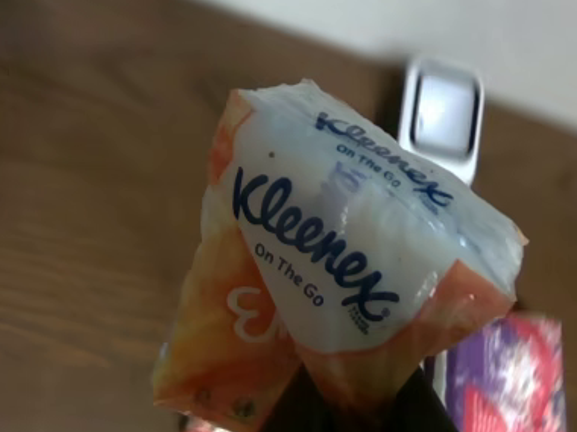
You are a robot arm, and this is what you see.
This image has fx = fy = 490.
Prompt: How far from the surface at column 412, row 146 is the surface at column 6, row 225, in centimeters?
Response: 33.2 cm

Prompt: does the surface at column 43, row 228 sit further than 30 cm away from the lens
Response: Yep

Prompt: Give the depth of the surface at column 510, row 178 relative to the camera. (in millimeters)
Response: 553 mm

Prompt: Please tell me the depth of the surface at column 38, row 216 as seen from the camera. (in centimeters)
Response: 39.8 cm

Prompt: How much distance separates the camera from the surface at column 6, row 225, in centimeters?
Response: 39.0 cm

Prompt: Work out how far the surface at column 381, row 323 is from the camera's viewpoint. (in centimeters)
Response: 7.7 cm

